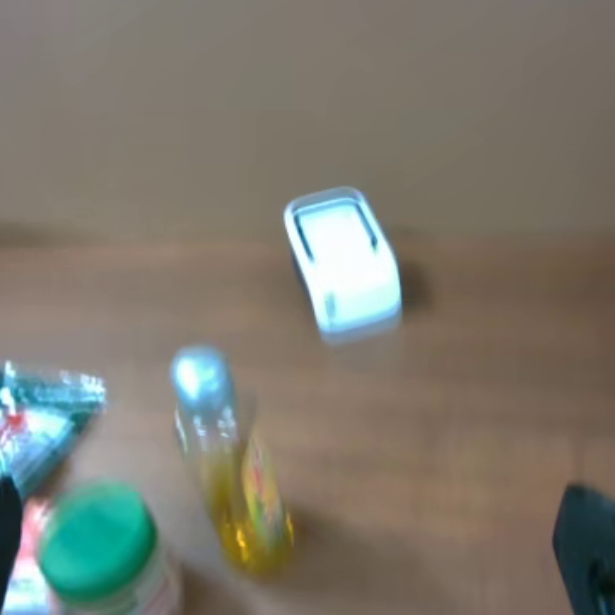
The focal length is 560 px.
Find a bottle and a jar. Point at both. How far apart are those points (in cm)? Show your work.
Bottle: at (228, 460), depth ≈ 30.5 cm
Jar: at (110, 569), depth ≈ 29.7 cm
Difference in the image plane ≈ 8.5 cm
Depth difference = 30.5 - 29.7 = 0.8 cm
Straight-line distance = √(difference in the image plane² + depth difference²) = √(8.5² + 0.8²) = 8.5 cm
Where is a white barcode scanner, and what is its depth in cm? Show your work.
Location: (345, 258)
Edges: (322, 191), (369, 332)
Size in pixels = √((369 - 322)² + (332 - 191)²) = 149 px
Physical size ≈ 15.9 cm
Distance = focal length · physical size / size in pixels = 560 · 15.9 / 149 = 59.8 cm
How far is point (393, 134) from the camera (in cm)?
59.6
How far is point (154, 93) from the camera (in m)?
0.633
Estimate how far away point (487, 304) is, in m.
0.551
